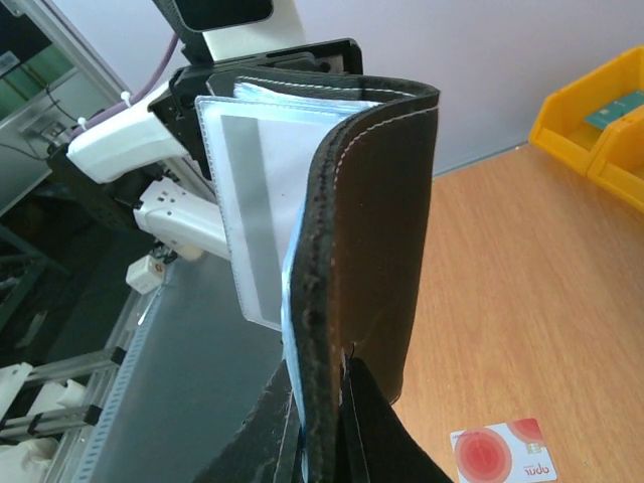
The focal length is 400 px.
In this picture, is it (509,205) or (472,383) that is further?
(509,205)

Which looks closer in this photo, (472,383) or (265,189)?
(265,189)

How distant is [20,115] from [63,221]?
137.86 inches

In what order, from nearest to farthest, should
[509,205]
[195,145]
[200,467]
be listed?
[195,145] < [200,467] < [509,205]

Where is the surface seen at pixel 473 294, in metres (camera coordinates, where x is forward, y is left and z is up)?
(0.504, -0.197, -0.071)

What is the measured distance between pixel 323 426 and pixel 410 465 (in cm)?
1.6

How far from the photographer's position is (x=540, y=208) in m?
0.538

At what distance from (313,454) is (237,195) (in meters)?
0.092

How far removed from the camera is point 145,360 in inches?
28.87

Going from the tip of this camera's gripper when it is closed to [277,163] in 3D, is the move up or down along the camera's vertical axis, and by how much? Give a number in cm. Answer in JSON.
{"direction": "up", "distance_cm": 5.7}

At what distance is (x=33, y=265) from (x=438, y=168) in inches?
139.36

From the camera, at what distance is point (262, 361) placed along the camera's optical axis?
595mm

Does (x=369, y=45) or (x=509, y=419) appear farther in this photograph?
(x=369, y=45)

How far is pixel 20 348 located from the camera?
2.865m

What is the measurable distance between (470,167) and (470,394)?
1.247 feet

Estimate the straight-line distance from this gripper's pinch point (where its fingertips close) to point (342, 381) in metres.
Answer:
0.018

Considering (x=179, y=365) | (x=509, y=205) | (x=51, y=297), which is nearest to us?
(x=509, y=205)

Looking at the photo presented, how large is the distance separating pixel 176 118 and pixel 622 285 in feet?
1.575

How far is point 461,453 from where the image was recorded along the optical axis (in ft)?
1.294

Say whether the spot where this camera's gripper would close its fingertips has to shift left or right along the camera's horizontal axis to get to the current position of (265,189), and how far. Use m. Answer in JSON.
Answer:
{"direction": "left", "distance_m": 0.019}

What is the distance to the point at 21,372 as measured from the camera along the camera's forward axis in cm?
85.1

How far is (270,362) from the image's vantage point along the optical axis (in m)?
0.587

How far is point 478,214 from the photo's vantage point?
1.917ft

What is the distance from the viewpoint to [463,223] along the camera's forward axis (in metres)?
0.587

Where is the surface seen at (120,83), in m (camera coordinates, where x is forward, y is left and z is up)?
(0.674, 0.342, 0.267)

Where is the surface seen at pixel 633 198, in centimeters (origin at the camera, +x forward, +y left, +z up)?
(44.7, -35.9, 4.6)

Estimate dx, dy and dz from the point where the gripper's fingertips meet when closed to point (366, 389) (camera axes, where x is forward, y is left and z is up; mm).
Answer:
(-22, -8, 6)
